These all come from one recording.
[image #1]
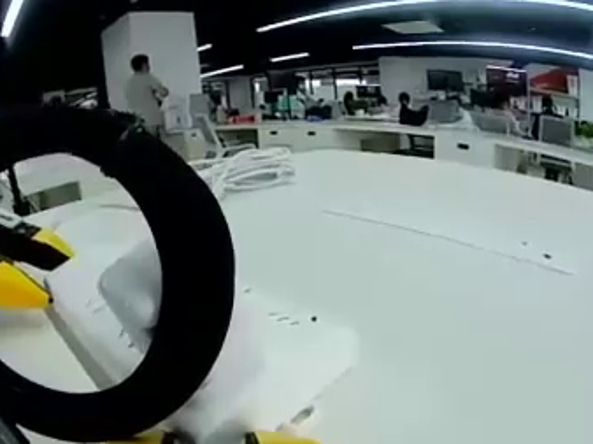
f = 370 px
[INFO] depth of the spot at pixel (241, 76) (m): 5.4
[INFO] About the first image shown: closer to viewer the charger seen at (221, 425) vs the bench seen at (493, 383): charger
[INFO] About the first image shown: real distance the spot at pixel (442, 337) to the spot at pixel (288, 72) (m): 5.9
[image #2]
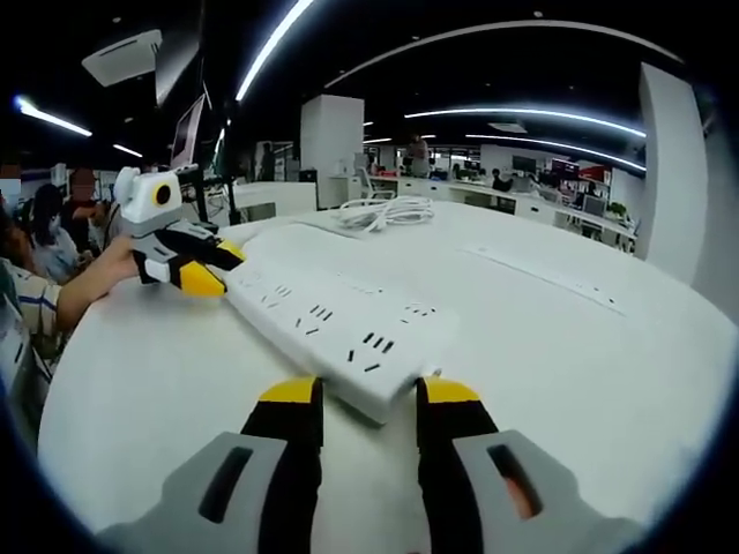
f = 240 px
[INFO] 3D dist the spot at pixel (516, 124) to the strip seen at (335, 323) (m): 5.5
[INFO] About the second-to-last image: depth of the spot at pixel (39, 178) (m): 1.6
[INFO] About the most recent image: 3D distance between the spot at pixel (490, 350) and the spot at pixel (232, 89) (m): 5.0
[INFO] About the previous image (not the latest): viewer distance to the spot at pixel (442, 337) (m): 0.2
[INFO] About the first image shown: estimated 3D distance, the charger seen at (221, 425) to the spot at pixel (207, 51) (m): 6.0
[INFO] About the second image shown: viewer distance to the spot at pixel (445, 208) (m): 0.8
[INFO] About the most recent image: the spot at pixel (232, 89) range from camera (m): 2.9
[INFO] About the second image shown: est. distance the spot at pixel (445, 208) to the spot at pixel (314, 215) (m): 0.4
